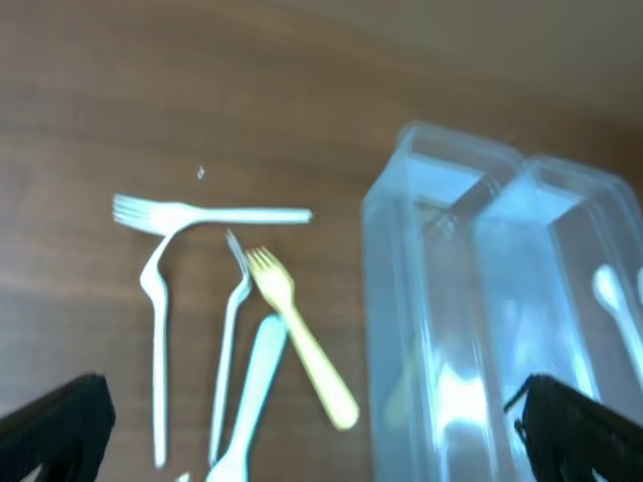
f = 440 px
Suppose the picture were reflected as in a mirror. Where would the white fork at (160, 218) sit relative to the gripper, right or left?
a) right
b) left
a)
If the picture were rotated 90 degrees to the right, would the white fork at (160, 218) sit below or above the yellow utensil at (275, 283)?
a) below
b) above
b)
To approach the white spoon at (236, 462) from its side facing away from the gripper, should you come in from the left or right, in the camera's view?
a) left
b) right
a)
